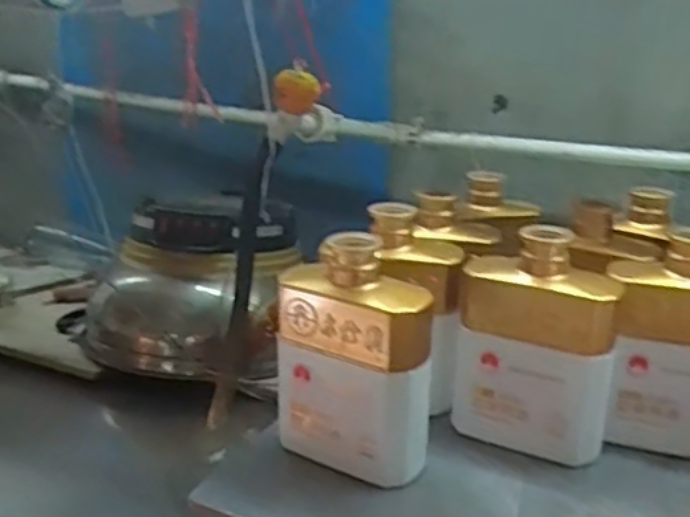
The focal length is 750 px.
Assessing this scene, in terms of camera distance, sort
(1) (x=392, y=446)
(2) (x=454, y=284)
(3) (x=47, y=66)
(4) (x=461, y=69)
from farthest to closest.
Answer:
(4) (x=461, y=69) > (3) (x=47, y=66) > (2) (x=454, y=284) > (1) (x=392, y=446)

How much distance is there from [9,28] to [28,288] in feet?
1.565

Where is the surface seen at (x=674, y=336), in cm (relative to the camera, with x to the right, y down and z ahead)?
(24.0, 5.6, 54.1)

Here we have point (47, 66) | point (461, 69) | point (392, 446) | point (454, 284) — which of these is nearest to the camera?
point (392, 446)

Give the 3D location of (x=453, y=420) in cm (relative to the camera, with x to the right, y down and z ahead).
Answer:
(8.7, 13.1, 60.4)

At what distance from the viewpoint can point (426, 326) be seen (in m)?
0.509

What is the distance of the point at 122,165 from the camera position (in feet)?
3.220

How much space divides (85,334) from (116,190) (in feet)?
0.633

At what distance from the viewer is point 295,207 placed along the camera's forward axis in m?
0.982

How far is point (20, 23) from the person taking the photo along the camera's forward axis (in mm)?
792

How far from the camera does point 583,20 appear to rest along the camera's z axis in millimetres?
928

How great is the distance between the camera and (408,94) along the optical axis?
3.283 ft

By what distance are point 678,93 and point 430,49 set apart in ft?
1.025

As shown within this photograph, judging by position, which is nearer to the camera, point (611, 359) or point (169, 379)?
point (611, 359)

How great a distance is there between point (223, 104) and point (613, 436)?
19.65 inches

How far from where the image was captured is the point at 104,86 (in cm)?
89.7

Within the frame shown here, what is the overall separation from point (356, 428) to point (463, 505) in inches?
3.56

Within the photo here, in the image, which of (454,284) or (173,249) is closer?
(454,284)

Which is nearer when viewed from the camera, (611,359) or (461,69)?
(611,359)

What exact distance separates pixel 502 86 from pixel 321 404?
603 mm

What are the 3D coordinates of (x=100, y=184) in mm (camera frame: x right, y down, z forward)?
(-316, -95, 981)

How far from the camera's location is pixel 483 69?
984mm

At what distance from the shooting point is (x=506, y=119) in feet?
3.302
